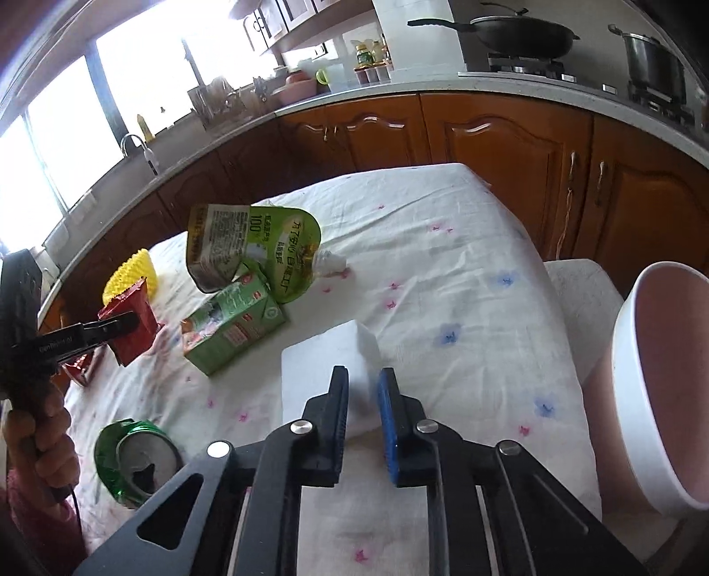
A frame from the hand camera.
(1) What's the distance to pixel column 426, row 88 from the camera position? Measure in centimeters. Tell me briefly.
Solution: The depth of pixel column 426, row 88 is 52 cm.
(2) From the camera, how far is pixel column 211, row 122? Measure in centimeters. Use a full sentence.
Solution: Pixel column 211, row 122 appears at a camera distance of 115 cm.
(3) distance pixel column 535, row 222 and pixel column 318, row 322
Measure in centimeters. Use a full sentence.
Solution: In the real scene, pixel column 535, row 222 and pixel column 318, row 322 are separated by 64 cm, point to point.
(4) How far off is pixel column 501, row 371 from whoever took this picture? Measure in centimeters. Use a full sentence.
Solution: In this image, the depth of pixel column 501, row 371 is roughly 13 cm.
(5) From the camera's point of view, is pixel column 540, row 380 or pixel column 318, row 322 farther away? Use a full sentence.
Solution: Between pixel column 540, row 380 and pixel column 318, row 322, the one that lies farther from the camera is pixel column 318, row 322.
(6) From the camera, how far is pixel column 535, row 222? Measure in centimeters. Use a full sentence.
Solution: The distance between the lens and pixel column 535, row 222 is 57 cm.
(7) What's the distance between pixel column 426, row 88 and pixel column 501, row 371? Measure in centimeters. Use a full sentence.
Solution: Going straight from pixel column 426, row 88 to pixel column 501, row 371 covers 70 cm.
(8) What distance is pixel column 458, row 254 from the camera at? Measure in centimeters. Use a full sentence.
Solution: In this image, the depth of pixel column 458, row 254 is roughly 20 cm.
